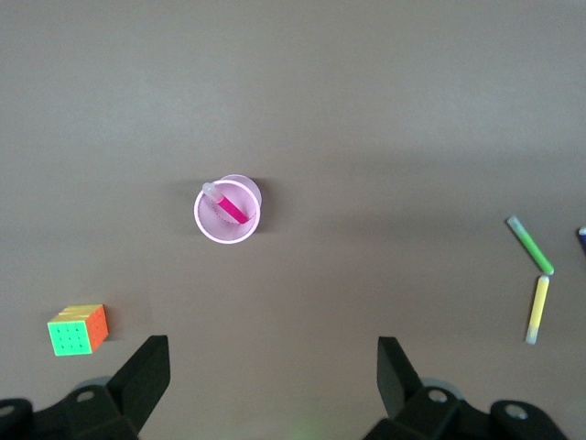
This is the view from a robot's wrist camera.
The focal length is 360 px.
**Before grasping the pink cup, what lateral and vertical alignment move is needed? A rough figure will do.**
0.11 m to the left and 0.02 m up in the end effector's frame.

